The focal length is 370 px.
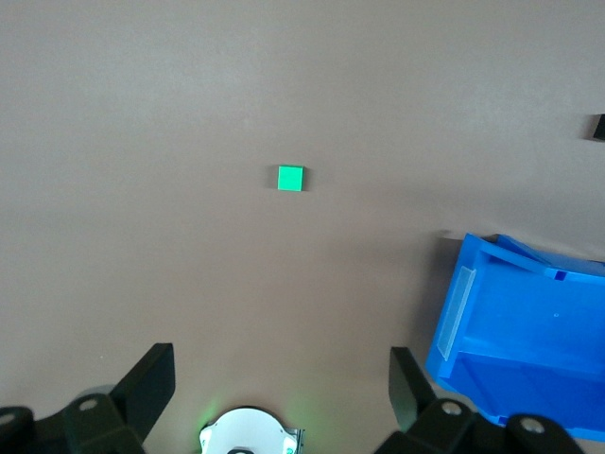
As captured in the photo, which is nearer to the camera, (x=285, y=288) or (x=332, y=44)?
(x=332, y=44)

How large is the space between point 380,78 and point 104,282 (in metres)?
0.570

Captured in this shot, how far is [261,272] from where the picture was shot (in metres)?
0.624

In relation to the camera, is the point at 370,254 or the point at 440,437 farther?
the point at 370,254

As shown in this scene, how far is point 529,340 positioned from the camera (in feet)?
2.090

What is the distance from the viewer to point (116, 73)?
0.552 m

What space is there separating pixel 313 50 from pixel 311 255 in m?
0.316

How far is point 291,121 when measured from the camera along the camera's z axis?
1.837 feet

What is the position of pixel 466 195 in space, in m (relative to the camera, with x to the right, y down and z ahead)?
(0.256, -0.057, 0.579)

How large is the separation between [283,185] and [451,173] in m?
0.264

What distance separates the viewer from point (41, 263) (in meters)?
0.634

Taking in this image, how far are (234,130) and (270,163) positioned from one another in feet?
0.241

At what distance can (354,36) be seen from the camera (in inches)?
20.79

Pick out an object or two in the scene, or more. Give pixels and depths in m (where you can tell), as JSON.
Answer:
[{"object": "green cube", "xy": [290, 179], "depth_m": 0.555}, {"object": "black cube", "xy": [597, 128]}]

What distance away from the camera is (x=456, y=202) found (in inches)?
22.94

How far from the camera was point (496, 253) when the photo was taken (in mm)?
512

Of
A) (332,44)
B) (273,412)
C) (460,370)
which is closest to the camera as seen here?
(332,44)

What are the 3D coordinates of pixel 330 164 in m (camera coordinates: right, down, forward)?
(0.039, -0.105, 0.574)
